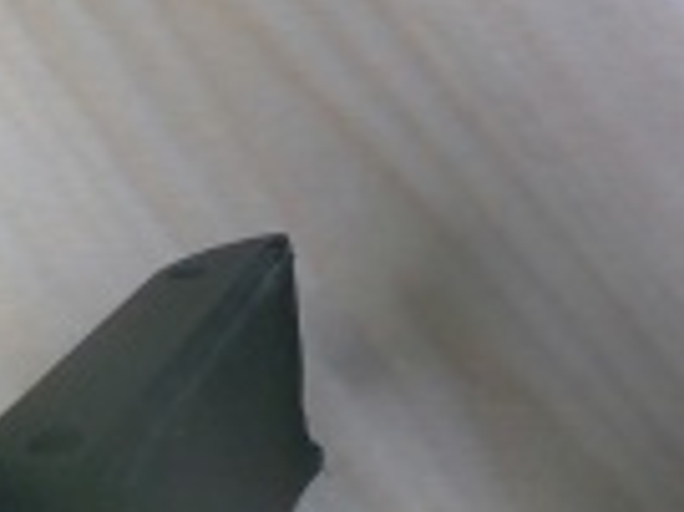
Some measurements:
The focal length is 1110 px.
Question: distance camera point (124, 124)
Answer: approximately 4.8 inches

Question: What's the depth of point (38, 311) in this frame?
Answer: approximately 5.0 inches

Question: Point (296, 159) is how far from point (331, 458)?
Answer: approximately 1.2 inches

Question: Report the depth value at point (43, 509).
Answer: approximately 2.7 inches

Question: Give me the range from the camera to point (144, 271).
Answer: approximately 4.9 inches

